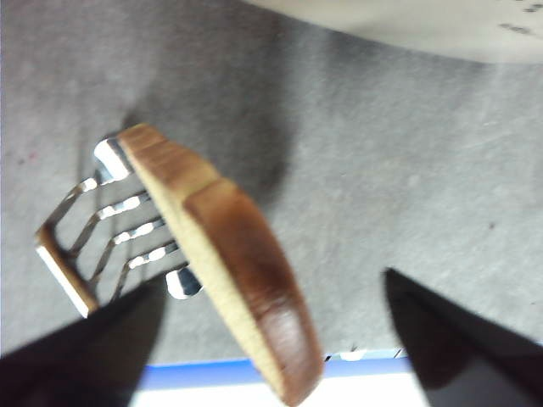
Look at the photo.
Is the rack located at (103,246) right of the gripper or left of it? Left.
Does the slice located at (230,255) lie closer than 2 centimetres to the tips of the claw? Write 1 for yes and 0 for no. 0
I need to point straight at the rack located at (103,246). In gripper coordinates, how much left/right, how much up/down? Left: 10.8 centimetres and down: 3.7 centimetres.
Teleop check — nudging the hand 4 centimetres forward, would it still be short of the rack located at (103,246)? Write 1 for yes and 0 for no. 1
